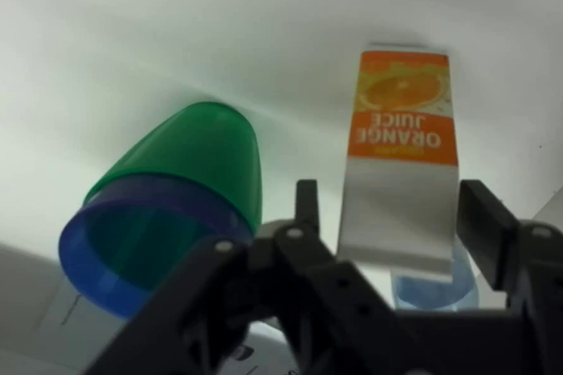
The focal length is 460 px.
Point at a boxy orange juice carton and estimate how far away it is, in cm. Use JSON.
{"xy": [401, 184], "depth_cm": 15.7}
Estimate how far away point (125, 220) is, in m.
0.225
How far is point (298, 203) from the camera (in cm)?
14.2
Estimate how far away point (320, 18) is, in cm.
21.6
